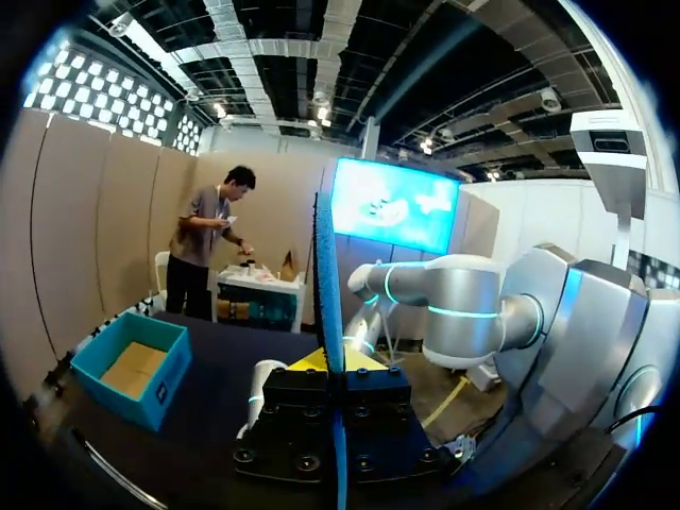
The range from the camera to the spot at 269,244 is 223.5 centimeters.
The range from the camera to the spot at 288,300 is 191.4 centimeters.
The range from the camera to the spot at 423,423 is 130.0 centimeters.
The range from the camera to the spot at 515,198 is 219.9 centimeters.
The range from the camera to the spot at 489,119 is 340.5 centimeters.
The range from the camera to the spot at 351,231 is 189.1 centimeters.
